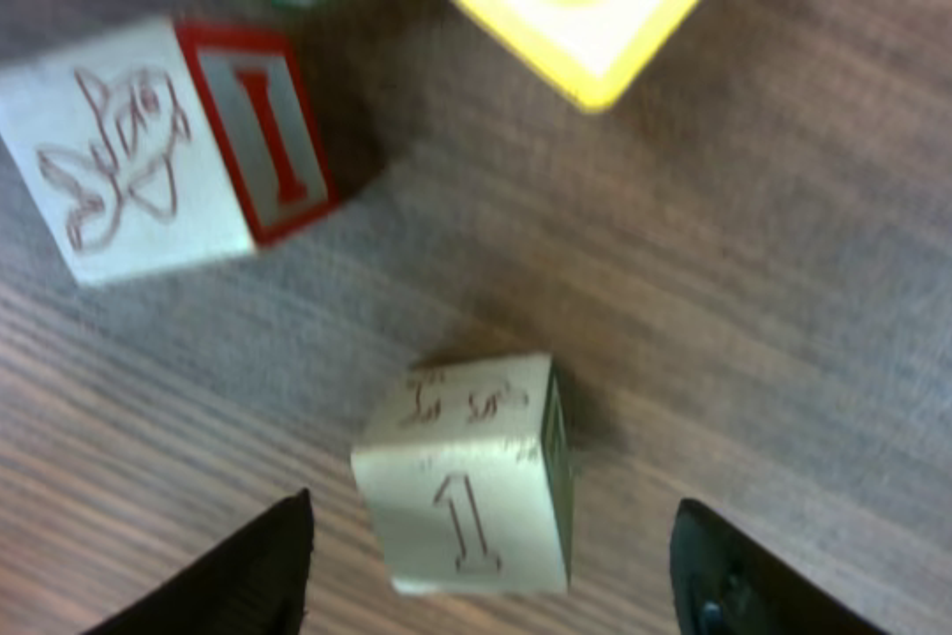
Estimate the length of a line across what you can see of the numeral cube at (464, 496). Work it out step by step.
Physical span ≈ 3.9 cm
Opposite edges: (446, 366), (478, 593)
Span in the image = √((478 - 446)² + (593 - 366)²) = 229 px
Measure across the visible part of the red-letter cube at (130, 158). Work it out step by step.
Physical span ≈ 4.1 cm
Opposite edges: (31, 192), (308, 99)
Span in the image = √((308 - 31)² + (192 - 99)²) = 292 px
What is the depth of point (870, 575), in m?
0.12
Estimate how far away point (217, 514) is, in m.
0.14
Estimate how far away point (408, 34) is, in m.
0.09
